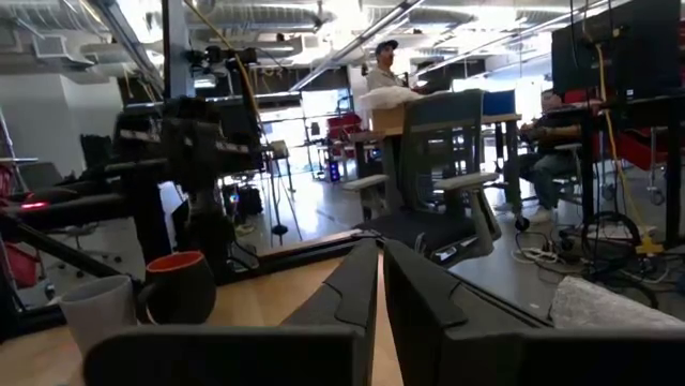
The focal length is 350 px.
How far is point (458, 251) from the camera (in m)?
1.231
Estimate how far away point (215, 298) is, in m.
0.626
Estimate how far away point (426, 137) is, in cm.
152.5
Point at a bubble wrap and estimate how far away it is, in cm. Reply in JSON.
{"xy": [589, 306], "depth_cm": 23.5}
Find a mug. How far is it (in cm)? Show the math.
Position in the image: (177, 296)
Edges: (143, 287), (215, 287)
Apparent span = 215 - 143 = 72 px
Actual span ≈ 11.0 cm
Depth = focal length · actual span / apparent span = 350 · 11.0 / 72 = 53.5 cm
